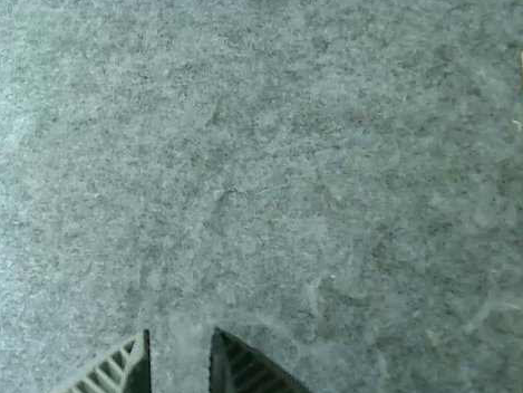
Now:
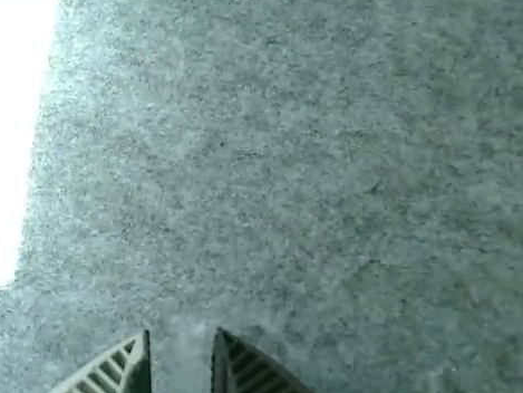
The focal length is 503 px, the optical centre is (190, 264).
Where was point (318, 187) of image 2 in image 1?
[159, 134]
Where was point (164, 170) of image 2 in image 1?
[2, 165]
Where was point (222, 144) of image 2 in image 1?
[54, 120]
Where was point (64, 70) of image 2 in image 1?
out of view
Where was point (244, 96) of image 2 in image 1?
[66, 63]
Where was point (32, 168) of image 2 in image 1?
out of view
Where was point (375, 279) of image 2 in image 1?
[237, 211]
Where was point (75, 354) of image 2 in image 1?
out of view
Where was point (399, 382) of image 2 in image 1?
[282, 305]
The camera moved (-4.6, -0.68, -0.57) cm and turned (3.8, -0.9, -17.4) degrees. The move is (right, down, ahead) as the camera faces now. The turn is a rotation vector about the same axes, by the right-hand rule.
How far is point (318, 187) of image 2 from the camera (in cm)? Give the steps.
Match in image 1: (159, 134)
Lens distortion: small
Without the rotation = (159, 134) rotated by (-3.8, 0.9, 17.4) degrees = (202, 167)
Shift in x = 202 - 318 = -116 px
Pixels from centre = 202 - 190 = 12 px
Depth = (focal length * move right - pixels from centre * move ahead) / shift = (503 * (-4.6) - 12 * (-0.57)) / (-116) = (-2313.8 - (-6.84)) / (-116) = -2306.96 / (-116) = 19.9 cm
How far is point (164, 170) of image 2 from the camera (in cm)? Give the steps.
Match in image 1: (2, 165)
Lens distortion: small
Without the rotation = (2, 165) rotated by (-3.8, 0.9, 17.4) degrees = (46, 150)
Shift in x = 46 - 164 = -118 px
Pixels from centre = 46 - 190 = -144 px
Depth = (focal length * move right - pixels from centre * move ahead) / shift = (503 * (-4.6) - (-144) * (-0.57)) / (-118) = (-2313.8 - 82.08) / (-118) = -2395.88 / (-118) = 20.3 cm
